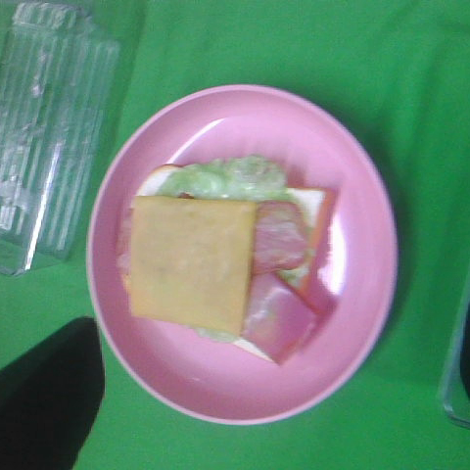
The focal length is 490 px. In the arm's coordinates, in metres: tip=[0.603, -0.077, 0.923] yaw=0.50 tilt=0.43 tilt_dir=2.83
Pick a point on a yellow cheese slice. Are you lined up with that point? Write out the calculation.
Yellow cheese slice: at (190, 244)
Going straight down, the gripper lands at: (357, 252)
Error right in the picture ≈ -0.102 m
Error up in the picture ≈ 0.003 m
Picture right, in the arm's axes = (cos(yaw), sin(yaw)) = (cos(0.50), sin(0.50)) = (0.878, 0.479)
Picture up, in the arm's axes = (-sin(yaw), cos(yaw)) = (-0.479, 0.878)
Move = error right × picture right + error up × picture up = -0.102 × (0.878, 0.479) + 0.003 × (-0.479, 0.878) = (-0.091, -0.046) m
New position = tip + move = (0.603, -0.077) + (-0.091, -0.046) = (0.512, -0.123) m
Length of the move = √((-0.091)² + (-0.046)²) = 0.102 m
Lined up (within 0.02 m)? 0.102 ≥ 0.02, so no
